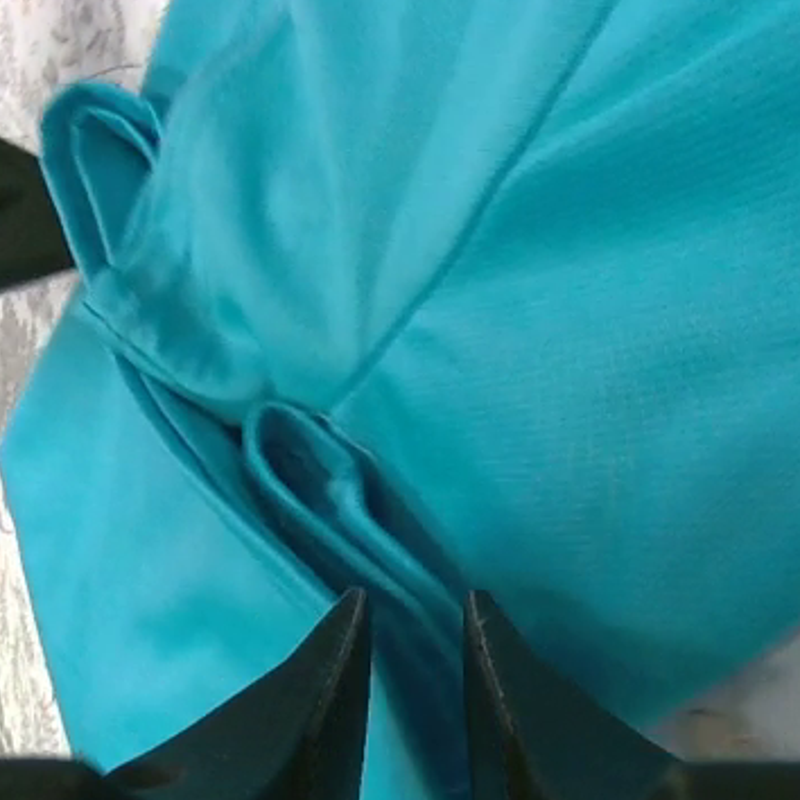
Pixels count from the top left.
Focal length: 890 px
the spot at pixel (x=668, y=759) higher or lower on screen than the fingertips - Lower.
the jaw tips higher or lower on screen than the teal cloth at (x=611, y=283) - Lower.
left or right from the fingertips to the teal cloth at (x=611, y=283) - Right.
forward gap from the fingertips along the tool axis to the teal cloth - 0.034 m.
